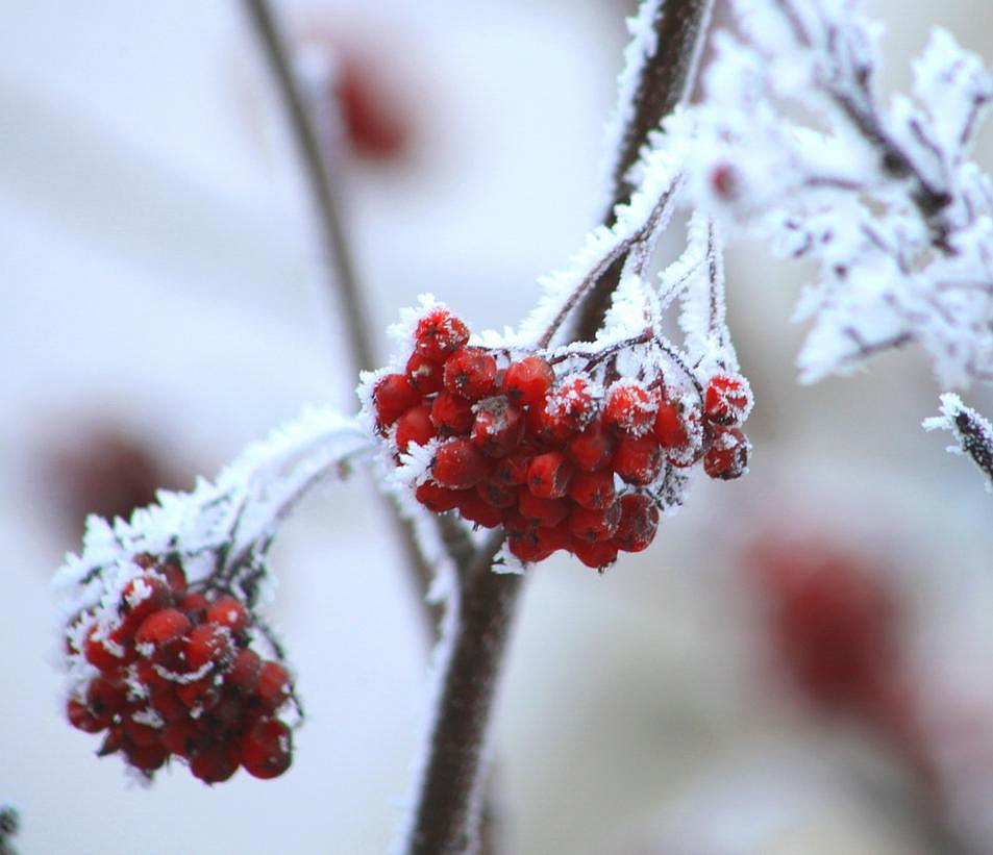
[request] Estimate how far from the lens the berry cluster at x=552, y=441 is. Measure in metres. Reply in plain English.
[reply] Looking through the camera, the berry cluster at x=552, y=441 is about 0.223 m away.
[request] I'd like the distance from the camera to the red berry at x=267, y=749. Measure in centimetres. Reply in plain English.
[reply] In this image, the depth of the red berry at x=267, y=749 is roughly 25.0 cm.
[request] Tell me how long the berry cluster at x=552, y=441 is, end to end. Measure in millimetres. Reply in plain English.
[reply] Physically, the berry cluster at x=552, y=441 is about 55 mm in length.
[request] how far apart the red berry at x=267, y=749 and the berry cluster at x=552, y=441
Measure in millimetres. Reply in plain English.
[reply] The direct distance between the red berry at x=267, y=749 and the berry cluster at x=552, y=441 works out to 73 mm.
